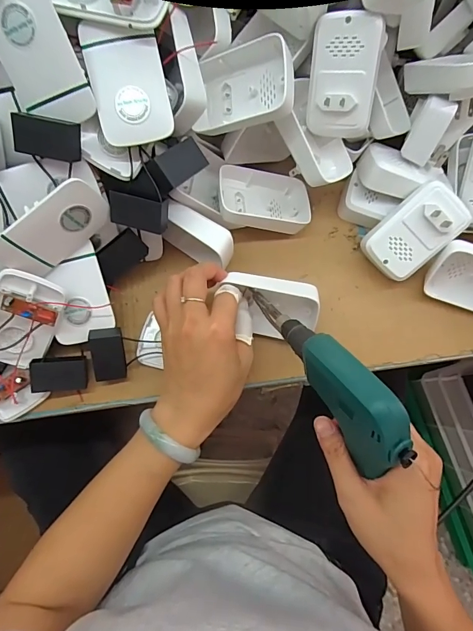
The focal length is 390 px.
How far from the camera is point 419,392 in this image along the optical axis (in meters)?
1.03

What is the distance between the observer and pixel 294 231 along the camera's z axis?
15.83 inches

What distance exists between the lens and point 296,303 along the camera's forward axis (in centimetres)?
37.3

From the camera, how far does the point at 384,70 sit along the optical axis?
0.39m

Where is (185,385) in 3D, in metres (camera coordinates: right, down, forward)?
(-0.042, 0.057, 0.312)

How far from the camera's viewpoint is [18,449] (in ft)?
1.70

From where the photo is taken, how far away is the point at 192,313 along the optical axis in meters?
0.31

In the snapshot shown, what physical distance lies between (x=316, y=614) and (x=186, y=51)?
17.10 inches

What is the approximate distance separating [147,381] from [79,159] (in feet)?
0.68

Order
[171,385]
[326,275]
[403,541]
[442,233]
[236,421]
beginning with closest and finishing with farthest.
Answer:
[403,541]
[171,385]
[442,233]
[326,275]
[236,421]

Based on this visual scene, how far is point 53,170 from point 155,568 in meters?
0.37

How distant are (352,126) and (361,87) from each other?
0.03 m

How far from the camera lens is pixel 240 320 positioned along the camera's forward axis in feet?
1.16

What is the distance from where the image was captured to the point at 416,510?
26.8cm

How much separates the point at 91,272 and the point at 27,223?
7.1 cm

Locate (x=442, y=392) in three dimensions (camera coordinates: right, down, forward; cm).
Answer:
(49.3, 18.5, 92.3)

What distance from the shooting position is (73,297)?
35.7 cm

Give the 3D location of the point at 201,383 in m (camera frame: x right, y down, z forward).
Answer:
(-0.028, 0.055, 0.308)

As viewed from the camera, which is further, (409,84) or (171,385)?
(409,84)

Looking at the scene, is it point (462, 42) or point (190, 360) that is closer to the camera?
point (190, 360)

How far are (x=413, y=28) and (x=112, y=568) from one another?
0.56 meters

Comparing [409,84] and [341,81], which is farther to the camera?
[409,84]

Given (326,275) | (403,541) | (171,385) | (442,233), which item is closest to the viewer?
(403,541)
